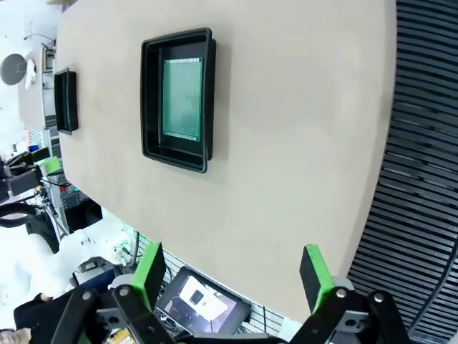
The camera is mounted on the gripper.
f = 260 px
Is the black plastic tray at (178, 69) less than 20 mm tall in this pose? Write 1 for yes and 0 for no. 0
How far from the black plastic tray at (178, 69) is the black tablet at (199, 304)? roughly 573 mm
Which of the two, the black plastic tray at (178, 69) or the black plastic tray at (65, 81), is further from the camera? the black plastic tray at (65, 81)
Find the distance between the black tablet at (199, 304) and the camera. roughly 630 mm
